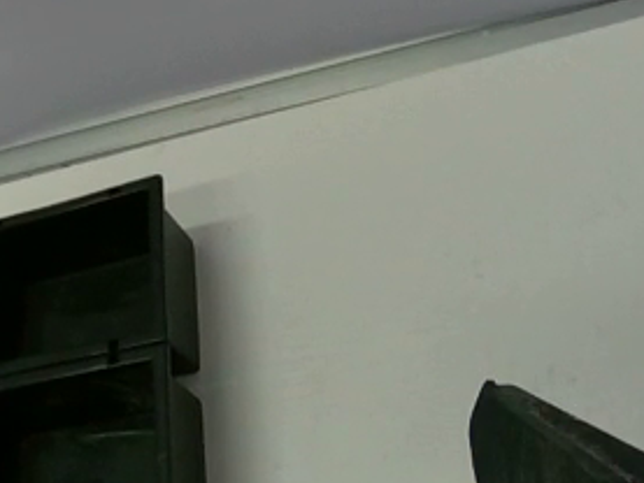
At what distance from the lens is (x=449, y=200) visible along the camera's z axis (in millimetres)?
613

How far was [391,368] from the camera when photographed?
0.569 m

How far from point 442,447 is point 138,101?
1.203ft

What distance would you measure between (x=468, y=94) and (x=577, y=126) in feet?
0.251

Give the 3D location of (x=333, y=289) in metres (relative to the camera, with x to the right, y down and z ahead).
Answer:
(0.006, 0.031, 0.605)

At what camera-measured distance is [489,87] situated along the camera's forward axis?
647 mm

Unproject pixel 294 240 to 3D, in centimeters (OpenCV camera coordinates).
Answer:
(-2.1, 0.0, 63.2)

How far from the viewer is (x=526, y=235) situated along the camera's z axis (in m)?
0.587

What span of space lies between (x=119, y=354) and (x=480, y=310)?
21.9cm

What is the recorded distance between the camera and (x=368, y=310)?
593 millimetres

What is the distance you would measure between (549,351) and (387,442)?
0.351 feet

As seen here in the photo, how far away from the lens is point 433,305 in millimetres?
581

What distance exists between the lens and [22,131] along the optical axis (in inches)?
29.26

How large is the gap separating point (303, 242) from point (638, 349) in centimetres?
21.8

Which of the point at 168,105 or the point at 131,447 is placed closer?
the point at 131,447

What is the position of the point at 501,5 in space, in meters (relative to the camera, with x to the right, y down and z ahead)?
(0.123, -0.165, 0.671)

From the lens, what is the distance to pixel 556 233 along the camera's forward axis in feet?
1.912

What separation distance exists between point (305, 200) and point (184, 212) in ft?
0.304

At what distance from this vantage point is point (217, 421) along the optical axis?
0.584 meters
